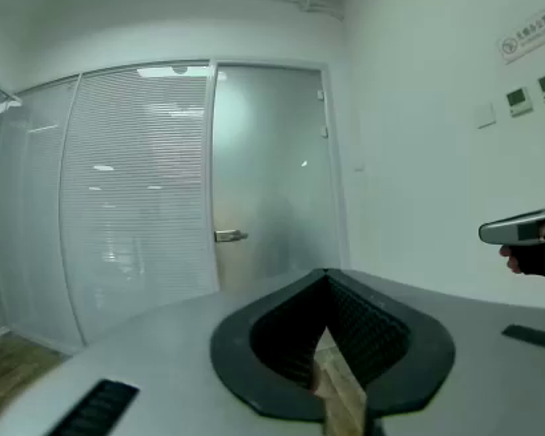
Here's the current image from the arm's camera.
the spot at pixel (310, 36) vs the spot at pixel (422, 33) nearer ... the spot at pixel (422, 33)
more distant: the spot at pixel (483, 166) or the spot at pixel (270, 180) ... the spot at pixel (270, 180)
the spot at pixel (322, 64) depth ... 131 centimetres
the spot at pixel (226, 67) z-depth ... 128 centimetres
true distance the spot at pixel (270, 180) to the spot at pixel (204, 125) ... 59 centimetres
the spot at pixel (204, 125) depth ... 128 centimetres
